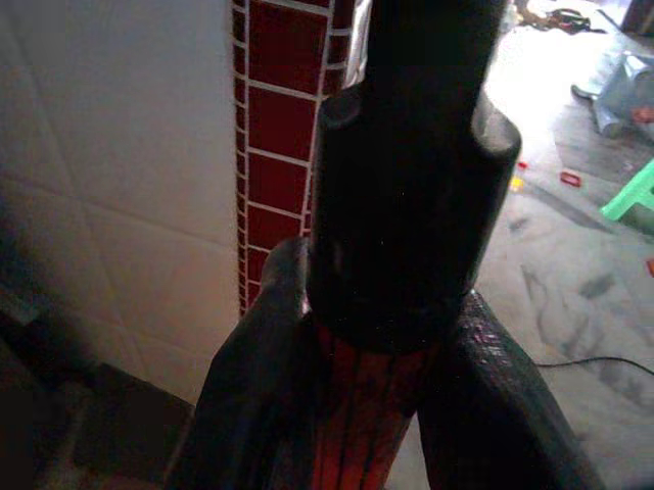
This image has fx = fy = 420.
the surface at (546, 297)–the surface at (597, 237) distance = 35.9 cm.
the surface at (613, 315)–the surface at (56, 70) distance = 120.7 cm.
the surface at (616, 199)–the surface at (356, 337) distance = 153.8 cm.
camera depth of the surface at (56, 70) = 30.0 cm.
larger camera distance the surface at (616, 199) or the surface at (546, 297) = The surface at (616, 199).
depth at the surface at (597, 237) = 124.7 cm.
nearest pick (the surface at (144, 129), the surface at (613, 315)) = The surface at (144, 129).
